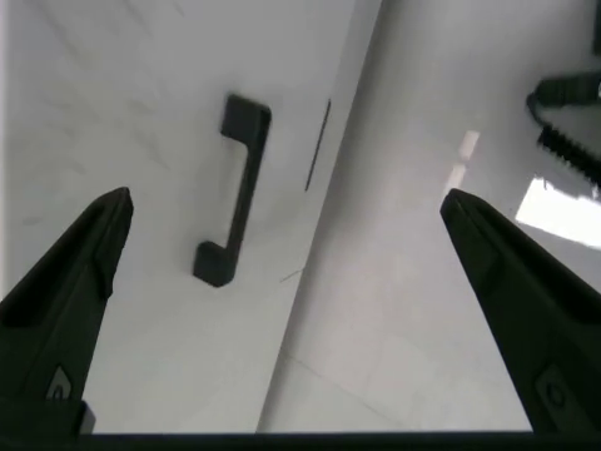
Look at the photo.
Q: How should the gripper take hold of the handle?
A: Close the fingers around its middle bar.
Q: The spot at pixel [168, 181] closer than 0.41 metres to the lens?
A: Yes.
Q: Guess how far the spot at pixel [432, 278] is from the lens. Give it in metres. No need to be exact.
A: 0.60 metres.
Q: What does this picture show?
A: A gripper camera's view of a pale surface with a black bar handle on it, with two dark gripper fingers at the edges.
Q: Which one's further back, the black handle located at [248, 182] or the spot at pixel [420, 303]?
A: The spot at pixel [420, 303].
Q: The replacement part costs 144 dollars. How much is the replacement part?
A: 144 dollars
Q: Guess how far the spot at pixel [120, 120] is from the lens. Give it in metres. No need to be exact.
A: 0.23 metres.
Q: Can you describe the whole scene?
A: A whitish panel with a black handle fills the left side, and a smooth, pale grey surface lies to the right. Dark gripper fingers come in from both lower sides, and some black, cable-like parts and a bright white patch are at the right edge. The image is rather blurry.
